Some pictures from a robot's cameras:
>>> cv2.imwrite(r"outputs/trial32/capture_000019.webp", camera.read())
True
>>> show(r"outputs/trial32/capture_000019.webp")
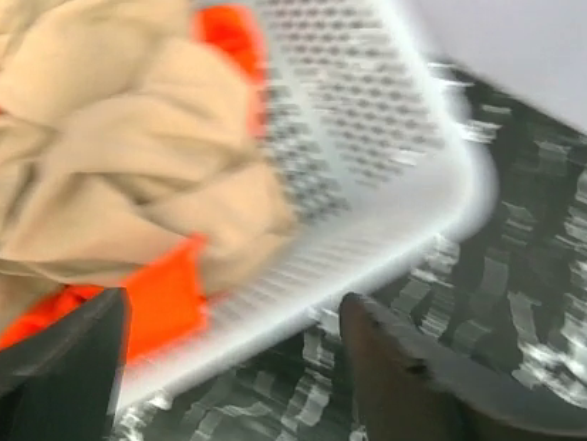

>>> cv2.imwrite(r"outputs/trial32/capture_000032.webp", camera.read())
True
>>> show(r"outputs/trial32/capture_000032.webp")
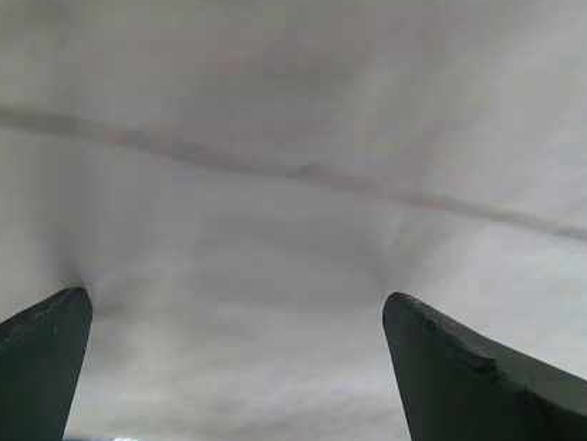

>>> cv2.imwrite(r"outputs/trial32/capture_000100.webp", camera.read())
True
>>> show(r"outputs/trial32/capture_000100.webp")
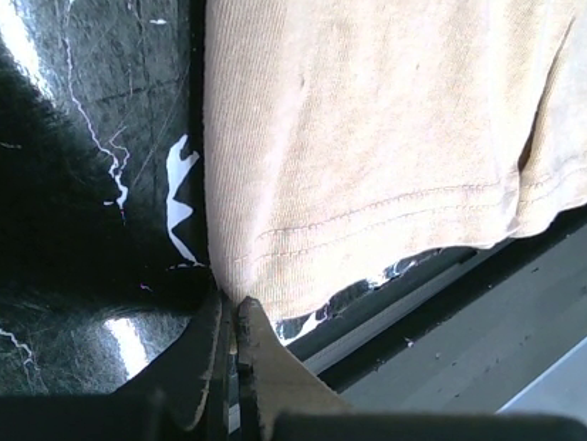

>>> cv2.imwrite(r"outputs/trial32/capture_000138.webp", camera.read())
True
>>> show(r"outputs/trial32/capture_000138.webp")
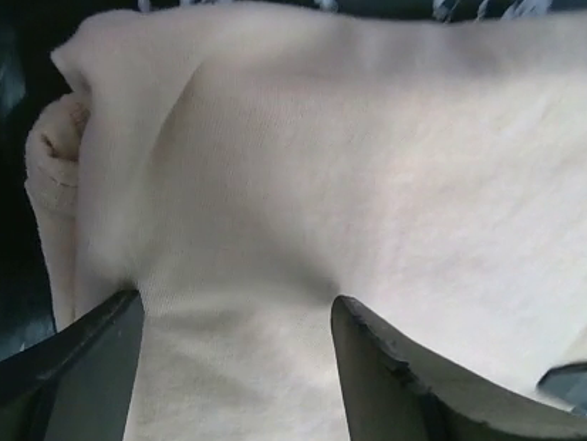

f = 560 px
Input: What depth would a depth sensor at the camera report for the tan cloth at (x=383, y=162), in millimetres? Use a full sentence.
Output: In camera coordinates, the tan cloth at (x=383, y=162) has a depth of 161 millimeters.
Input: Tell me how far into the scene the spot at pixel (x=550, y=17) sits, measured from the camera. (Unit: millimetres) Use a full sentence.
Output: Seen from the camera, the spot at pixel (x=550, y=17) lies at a depth of 189 millimeters.
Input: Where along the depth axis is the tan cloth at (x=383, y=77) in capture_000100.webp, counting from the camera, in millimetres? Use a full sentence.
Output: The distance from the camera to the tan cloth at (x=383, y=77) in capture_000100.webp is 144 millimeters.
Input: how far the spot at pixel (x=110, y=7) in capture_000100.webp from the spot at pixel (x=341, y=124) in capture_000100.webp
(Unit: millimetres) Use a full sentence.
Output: The straight-line distance between the spot at pixel (x=110, y=7) in capture_000100.webp and the spot at pixel (x=341, y=124) in capture_000100.webp is 64 millimeters.
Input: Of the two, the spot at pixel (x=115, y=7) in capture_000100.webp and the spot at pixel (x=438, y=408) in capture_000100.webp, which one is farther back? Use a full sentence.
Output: Depth comparison of the spot at pixel (x=115, y=7) in capture_000100.webp and the spot at pixel (x=438, y=408) in capture_000100.webp: the farther is the spot at pixel (x=438, y=408) in capture_000100.webp.
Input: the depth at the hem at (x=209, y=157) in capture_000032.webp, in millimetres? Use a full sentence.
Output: The depth of the hem at (x=209, y=157) in capture_000032.webp is 138 millimeters.
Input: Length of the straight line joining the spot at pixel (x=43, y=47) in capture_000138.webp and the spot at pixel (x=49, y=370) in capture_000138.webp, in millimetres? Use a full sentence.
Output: The spot at pixel (x=49, y=370) in capture_000138.webp lies at a distance from the spot at pixel (x=43, y=47) in capture_000138.webp of about 73 millimeters.
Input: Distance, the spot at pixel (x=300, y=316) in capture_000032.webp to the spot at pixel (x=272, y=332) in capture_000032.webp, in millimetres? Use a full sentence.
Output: The distance from the spot at pixel (x=300, y=316) in capture_000032.webp to the spot at pixel (x=272, y=332) in capture_000032.webp is 10 millimeters.
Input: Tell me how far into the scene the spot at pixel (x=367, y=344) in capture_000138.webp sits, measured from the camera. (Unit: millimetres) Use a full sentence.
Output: The image puts the spot at pixel (x=367, y=344) in capture_000138.webp at a depth of 114 millimeters.
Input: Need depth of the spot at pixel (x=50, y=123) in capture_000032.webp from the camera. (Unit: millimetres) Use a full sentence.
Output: The estimated depth of the spot at pixel (x=50, y=123) in capture_000032.webp from the camera is 129 millimeters.
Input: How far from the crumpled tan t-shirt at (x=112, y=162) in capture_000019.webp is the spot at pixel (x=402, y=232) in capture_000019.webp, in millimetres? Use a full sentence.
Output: The segment joining the spot at pixel (x=402, y=232) in capture_000019.webp and the crumpled tan t-shirt at (x=112, y=162) in capture_000019.webp has a length of 165 millimeters.
